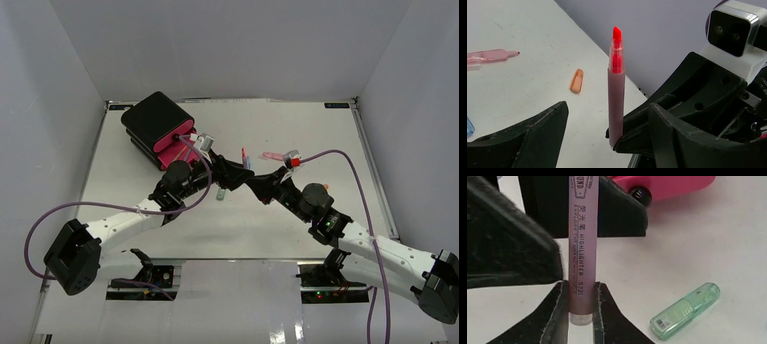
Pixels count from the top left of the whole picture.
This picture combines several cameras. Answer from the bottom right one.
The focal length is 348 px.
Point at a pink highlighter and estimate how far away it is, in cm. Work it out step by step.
Position in the image: (581, 213)
Edges: (569, 182), (598, 182)
Apparent span = 598 - 569 = 29 px
Physical span ≈ 1.1 cm
Distance from the camera = focal length * physical span / apparent span = 348 * 1.1 / 29 = 13.2 cm
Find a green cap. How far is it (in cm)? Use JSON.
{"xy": [685, 310], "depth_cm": 37.3}
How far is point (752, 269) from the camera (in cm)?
38.2
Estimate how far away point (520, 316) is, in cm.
48.0
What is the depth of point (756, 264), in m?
0.384
